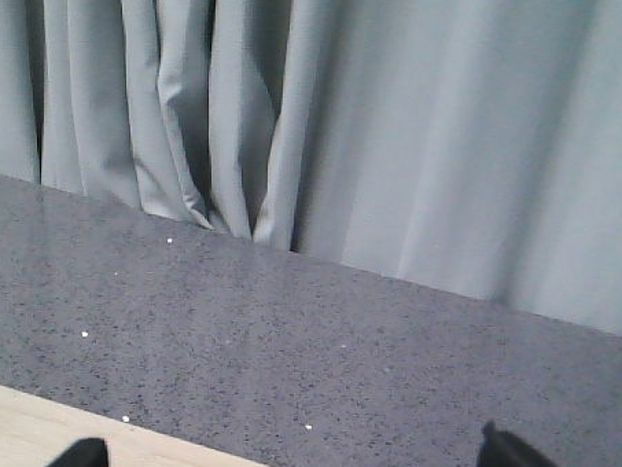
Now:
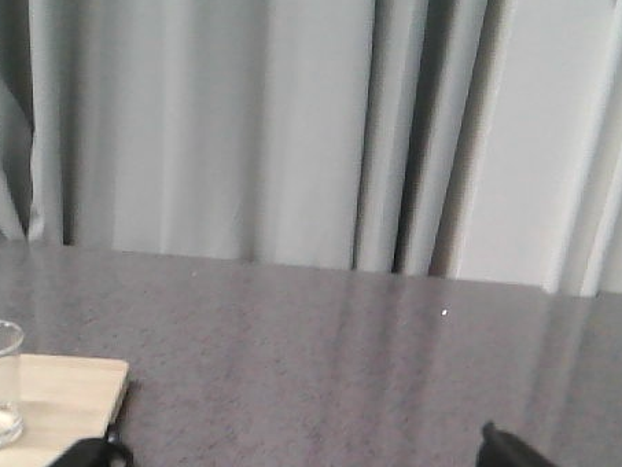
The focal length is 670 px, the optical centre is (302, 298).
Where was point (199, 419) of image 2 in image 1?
out of view
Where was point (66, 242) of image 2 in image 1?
[293, 248]
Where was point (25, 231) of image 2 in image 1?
[252, 231]
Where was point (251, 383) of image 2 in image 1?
out of view
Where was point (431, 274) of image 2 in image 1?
out of view
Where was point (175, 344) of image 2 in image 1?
[410, 448]
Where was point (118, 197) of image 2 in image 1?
[359, 203]
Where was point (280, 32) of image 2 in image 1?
[614, 19]
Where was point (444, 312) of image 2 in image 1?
out of view
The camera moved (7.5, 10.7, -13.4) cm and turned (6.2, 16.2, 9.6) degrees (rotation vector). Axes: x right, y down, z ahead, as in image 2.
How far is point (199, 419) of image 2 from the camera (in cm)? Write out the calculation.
Same point in image 1: out of view, so can't triangulate
Depth ≈ 46.8 cm
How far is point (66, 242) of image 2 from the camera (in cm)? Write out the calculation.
Same point in image 1: (293, 248)
Lens distortion: small
With the camera's turn undone = (293, 248) rotated by (-6.2, -16.2, -9.6) degrees = (96, 339)
Disparity in y = 339 − 242 = 97 px
Pixels from centre = 339 − 298 = 41 px
Depth = (focal length × move down − pixels from centre × move ahead) ÷ disparity = (670 × 10.7 − 41 × (-13.4)) ÷ 97 = (7169 − (-549.4)) ÷ 97 = 7718.4 ÷ 97 = 79.6 cm
